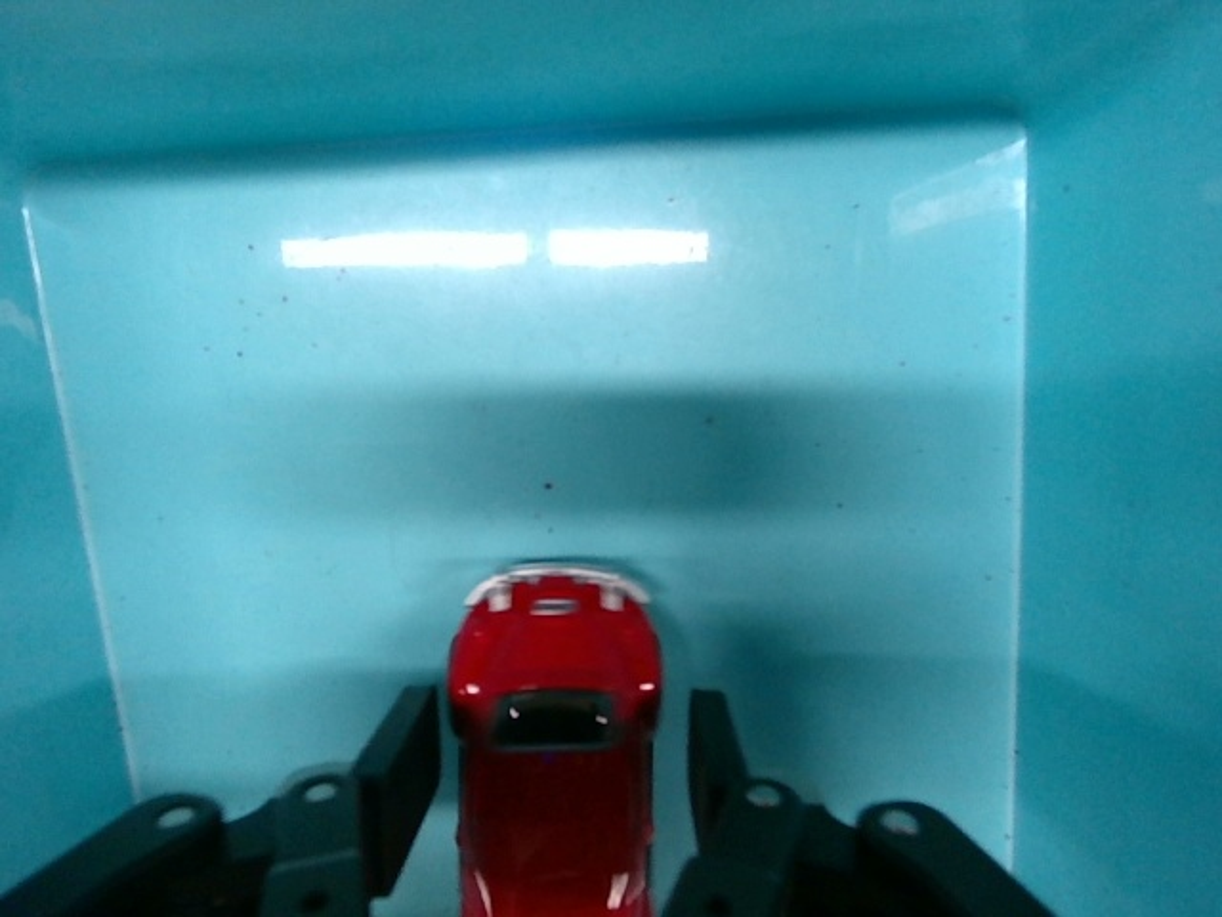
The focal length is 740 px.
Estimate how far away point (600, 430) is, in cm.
16.6
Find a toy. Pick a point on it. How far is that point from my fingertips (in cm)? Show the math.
Where the fingertips would meet: pixel (566, 730), depth ~ 16.4 cm
Toy: pixel (554, 654), depth ~ 14.5 cm
Forward = object depth - fingertip depth = 14.5 - 16.4 = -1.9 cm
Right of the fingertips ~ -0.1 cm
Down from the fingertips ~ -2.2 cm
Straight-line distance = sqrt(forward**2 + right**2 + down**2) = sqrt((-1.9)**2 + (-0.1)**2 + (-2.2)**2) = 2.9 cm
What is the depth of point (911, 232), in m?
0.160
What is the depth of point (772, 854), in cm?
10.0
